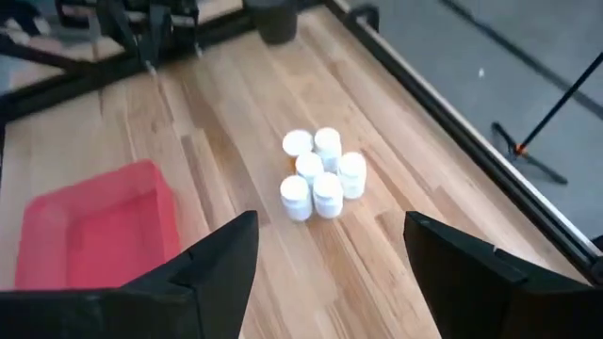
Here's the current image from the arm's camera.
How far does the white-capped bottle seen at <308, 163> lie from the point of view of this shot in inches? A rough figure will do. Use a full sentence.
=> Measured from the camera, the white-capped bottle seen at <308, 163> is 16 in away.
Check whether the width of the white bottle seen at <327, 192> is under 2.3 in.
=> Yep
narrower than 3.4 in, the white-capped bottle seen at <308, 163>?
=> Yep
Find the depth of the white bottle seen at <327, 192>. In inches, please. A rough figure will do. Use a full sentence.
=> The white bottle seen at <327, 192> is at a depth of 15 in.
